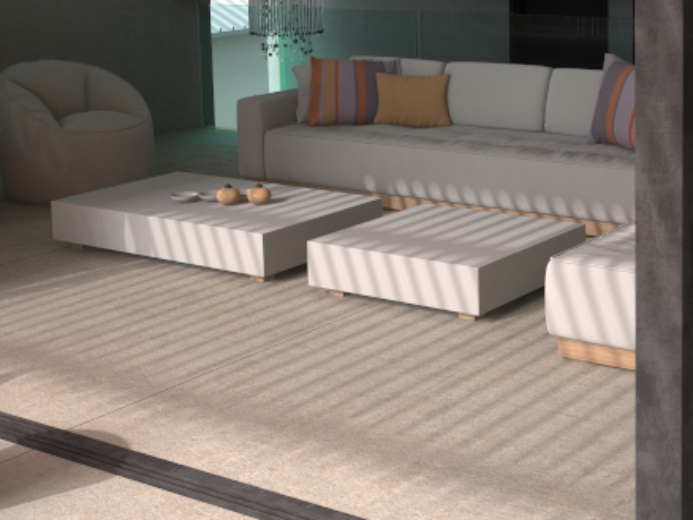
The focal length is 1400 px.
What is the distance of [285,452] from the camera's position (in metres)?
4.55

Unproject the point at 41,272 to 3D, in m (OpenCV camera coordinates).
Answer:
(-1.45, 0.05, 6.85)

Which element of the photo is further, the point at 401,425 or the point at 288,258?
the point at 288,258

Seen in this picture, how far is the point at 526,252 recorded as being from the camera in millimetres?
5963

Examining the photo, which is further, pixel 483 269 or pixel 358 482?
pixel 483 269

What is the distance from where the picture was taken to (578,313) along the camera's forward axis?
5160 millimetres

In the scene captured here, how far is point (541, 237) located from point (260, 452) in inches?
80.8

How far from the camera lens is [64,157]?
822 centimetres

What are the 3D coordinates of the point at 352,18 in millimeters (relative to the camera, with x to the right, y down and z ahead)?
(36, -1724, 9882)

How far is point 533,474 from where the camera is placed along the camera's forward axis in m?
4.30

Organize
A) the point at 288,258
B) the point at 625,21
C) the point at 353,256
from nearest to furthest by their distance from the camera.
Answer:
the point at 353,256
the point at 288,258
the point at 625,21

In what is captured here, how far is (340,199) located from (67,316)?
1.58 m

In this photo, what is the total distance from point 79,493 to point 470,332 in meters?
1.89

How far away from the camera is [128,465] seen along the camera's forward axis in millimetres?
4501

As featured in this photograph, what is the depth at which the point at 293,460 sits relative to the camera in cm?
449

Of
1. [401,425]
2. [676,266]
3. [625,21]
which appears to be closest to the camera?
[676,266]

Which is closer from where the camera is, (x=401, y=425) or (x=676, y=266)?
(x=676, y=266)

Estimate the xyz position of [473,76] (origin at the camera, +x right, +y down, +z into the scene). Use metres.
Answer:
(0.75, -1.09, 8.21)

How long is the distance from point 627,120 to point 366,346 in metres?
2.39

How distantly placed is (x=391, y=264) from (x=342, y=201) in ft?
3.66

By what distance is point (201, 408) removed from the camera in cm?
497

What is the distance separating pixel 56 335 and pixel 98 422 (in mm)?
1062

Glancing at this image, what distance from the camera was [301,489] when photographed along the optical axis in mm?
4278
